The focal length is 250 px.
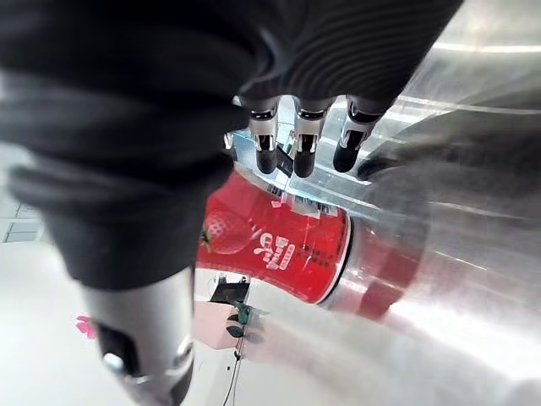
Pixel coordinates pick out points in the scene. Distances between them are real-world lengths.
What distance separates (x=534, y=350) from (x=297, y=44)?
136 millimetres

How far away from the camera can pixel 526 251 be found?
105 millimetres

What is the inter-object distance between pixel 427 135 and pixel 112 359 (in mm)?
190

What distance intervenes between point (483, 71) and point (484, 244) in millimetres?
94

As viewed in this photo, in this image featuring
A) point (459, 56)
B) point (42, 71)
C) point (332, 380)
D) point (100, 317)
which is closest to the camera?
point (42, 71)

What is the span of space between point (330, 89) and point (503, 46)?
120 millimetres

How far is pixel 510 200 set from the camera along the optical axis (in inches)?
4.50

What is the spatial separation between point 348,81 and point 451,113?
10.9cm

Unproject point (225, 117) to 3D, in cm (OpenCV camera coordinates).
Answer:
(-0.9, -2.1, 5.7)

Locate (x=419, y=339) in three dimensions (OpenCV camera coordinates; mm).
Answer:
(82, 67, 134)

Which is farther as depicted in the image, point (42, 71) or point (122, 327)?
point (122, 327)

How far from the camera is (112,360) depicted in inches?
2.67

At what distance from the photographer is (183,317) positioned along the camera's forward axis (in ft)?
0.232

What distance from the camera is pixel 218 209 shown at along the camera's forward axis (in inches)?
4.64

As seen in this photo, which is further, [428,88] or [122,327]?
[428,88]

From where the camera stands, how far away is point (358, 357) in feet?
0.545

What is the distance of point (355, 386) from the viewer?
16.2 cm

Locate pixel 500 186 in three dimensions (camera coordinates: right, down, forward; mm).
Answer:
(111, -12, 119)

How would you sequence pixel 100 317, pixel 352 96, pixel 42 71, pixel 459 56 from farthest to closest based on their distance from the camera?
1. pixel 459 56
2. pixel 352 96
3. pixel 100 317
4. pixel 42 71

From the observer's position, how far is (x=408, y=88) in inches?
6.73

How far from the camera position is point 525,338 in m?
0.097

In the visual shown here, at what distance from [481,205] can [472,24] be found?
0.098 metres

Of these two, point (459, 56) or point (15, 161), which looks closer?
point (15, 161)
